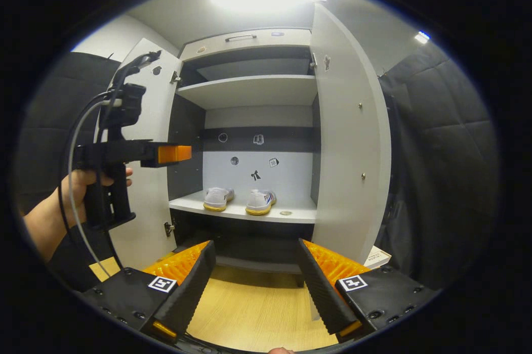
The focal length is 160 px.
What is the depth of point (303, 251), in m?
0.12
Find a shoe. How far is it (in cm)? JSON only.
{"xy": [217, 195], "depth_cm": 43.2}
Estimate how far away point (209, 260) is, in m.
0.12
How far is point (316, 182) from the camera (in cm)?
54.1
